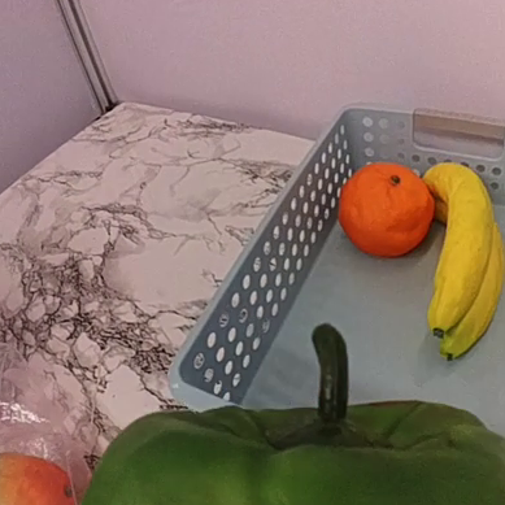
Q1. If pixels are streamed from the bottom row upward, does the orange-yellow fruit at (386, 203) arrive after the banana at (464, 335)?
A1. yes

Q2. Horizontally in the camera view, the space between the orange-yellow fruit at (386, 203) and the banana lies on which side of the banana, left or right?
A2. left

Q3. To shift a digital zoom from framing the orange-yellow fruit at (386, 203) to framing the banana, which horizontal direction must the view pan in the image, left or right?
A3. right

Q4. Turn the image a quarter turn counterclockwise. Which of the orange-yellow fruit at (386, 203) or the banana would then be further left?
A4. the orange-yellow fruit

